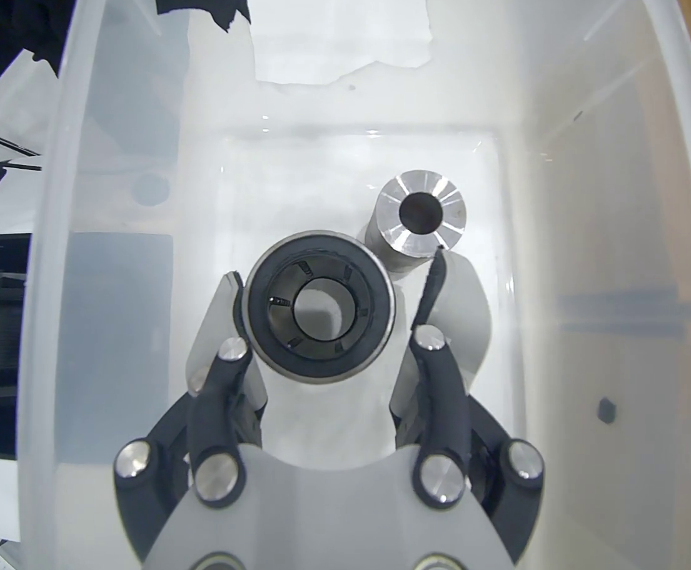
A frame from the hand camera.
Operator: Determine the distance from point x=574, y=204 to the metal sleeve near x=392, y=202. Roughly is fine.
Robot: about 8 cm
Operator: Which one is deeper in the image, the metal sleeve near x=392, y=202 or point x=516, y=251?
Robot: point x=516, y=251
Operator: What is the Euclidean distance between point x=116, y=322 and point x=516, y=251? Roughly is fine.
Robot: about 19 cm
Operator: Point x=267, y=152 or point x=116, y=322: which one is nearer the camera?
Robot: point x=116, y=322
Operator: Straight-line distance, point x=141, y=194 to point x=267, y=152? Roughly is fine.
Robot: about 9 cm
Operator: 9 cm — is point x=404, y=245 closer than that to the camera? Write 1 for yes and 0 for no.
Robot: 0
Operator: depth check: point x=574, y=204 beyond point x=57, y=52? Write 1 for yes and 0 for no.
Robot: 0
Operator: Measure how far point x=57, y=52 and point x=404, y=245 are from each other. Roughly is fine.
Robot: about 49 cm
